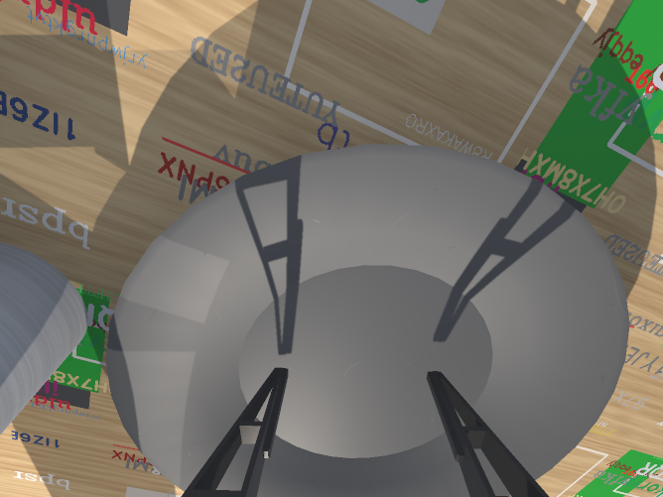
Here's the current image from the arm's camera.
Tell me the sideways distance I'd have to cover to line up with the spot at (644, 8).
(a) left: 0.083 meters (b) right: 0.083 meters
(b)
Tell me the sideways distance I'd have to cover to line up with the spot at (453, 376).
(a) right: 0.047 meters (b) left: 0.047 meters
(a)
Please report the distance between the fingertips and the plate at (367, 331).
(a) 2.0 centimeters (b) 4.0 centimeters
(a)
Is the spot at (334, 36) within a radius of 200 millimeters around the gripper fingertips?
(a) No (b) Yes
(b)
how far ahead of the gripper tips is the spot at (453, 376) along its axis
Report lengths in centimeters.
0.8 centimeters
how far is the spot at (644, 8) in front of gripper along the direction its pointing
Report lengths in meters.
0.010 meters
